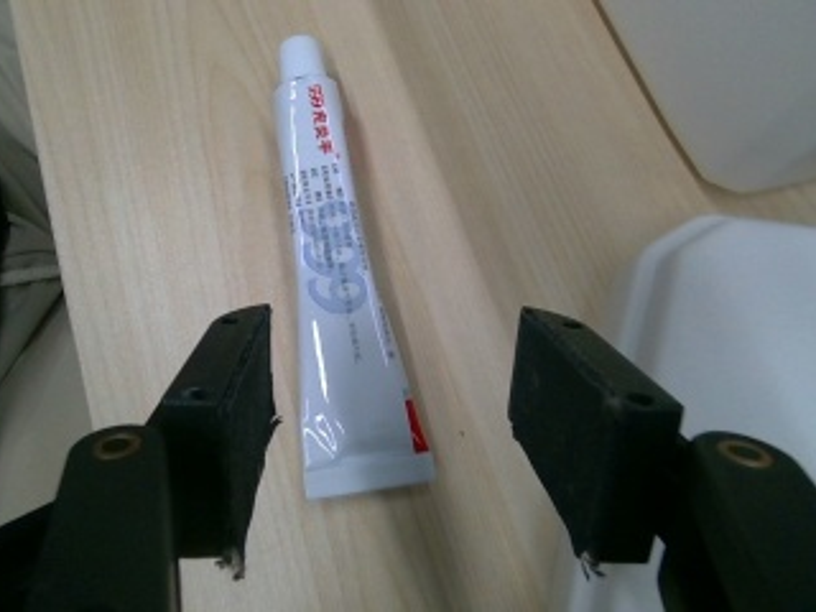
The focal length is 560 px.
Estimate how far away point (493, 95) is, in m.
0.18
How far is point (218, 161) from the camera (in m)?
0.18
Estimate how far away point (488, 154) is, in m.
0.17
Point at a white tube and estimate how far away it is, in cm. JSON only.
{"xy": [363, 439], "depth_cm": 14.6}
